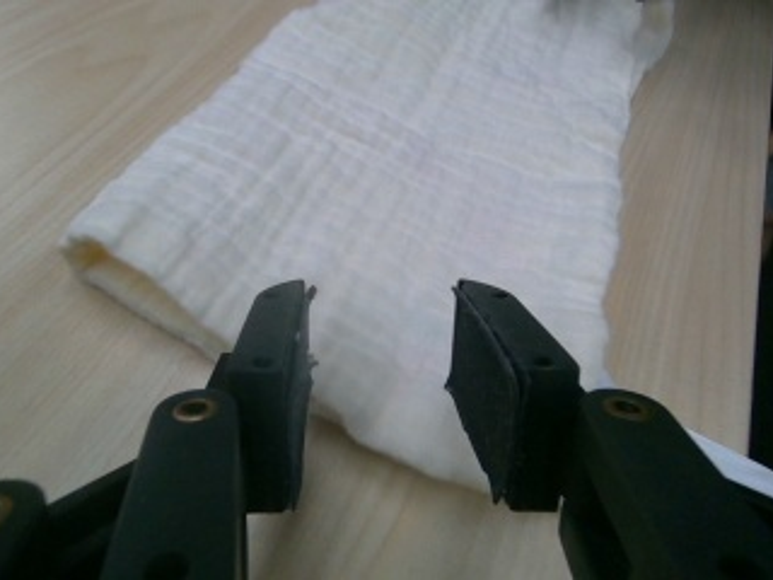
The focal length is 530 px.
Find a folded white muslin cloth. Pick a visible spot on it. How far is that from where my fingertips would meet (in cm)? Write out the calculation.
Where the fingertips would meet: pixel (375, 325), depth ≈ 11.4 cm
Folded white muslin cloth: pixel (399, 182), depth ≈ 18.7 cm
Ahead = object depth − fingertip depth = 18.7 − 11.4 = 7.3 cm
Right of the fingertips ≈ 1.5 cm
Down from the fingertips ≈ -4.6 cm
Distance = √(ahead² + right² + down²) = √(7.3² + 1.5² + (-4.6)²) = 8.8 cm
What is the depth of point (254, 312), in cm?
9.0
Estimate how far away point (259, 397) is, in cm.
7.3
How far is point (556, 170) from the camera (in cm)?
20.3
